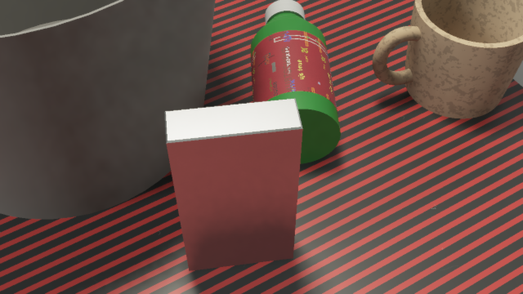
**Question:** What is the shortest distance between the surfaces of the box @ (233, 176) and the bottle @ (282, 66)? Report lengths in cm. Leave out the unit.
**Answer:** 5.2

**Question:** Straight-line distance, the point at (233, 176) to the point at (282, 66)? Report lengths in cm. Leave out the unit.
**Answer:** 12.3

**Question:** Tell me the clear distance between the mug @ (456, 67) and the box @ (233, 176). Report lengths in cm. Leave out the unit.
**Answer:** 12.5

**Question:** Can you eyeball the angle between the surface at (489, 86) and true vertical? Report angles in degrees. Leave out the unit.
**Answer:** 4

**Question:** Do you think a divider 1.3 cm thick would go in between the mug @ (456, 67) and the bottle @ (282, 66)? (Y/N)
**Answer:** Y.

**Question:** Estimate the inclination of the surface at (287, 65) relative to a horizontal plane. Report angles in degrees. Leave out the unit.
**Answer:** 10

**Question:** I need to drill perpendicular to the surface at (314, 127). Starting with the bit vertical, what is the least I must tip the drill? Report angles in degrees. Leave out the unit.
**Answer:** 90

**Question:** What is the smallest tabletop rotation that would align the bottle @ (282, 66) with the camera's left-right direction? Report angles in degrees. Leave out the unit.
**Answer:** 87

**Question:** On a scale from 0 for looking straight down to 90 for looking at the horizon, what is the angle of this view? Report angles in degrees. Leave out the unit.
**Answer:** 39

